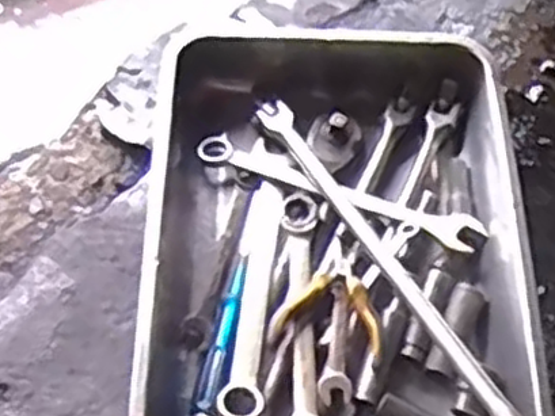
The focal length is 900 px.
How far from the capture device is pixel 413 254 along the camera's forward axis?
729 mm

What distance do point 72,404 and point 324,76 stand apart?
374 millimetres

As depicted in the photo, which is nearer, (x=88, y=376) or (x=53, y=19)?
(x=88, y=376)

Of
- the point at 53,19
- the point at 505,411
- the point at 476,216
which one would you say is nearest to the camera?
the point at 505,411

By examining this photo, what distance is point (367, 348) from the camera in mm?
680

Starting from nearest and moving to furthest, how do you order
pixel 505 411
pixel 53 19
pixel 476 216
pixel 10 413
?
1. pixel 505 411
2. pixel 10 413
3. pixel 476 216
4. pixel 53 19

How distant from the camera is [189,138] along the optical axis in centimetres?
75.6

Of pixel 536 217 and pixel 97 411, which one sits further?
pixel 536 217

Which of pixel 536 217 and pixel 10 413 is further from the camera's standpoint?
pixel 536 217

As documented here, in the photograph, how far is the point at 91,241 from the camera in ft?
2.39

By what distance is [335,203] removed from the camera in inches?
28.69

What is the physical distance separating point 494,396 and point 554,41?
1.296 ft

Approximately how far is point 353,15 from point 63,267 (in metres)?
0.36

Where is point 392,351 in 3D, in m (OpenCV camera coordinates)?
(0.088, 0.110, 0.687)

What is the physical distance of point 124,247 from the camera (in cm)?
72.6

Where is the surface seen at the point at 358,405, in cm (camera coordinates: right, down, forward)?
(6.0, 14.6, 66.2)

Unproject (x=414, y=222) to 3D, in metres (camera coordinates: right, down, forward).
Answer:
(0.112, 0.012, 0.730)

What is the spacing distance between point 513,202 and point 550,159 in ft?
0.36

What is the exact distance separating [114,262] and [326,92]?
26.1 centimetres

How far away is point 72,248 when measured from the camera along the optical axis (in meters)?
0.73

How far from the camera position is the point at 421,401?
683mm

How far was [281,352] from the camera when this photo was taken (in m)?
0.67

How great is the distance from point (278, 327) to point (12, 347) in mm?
204
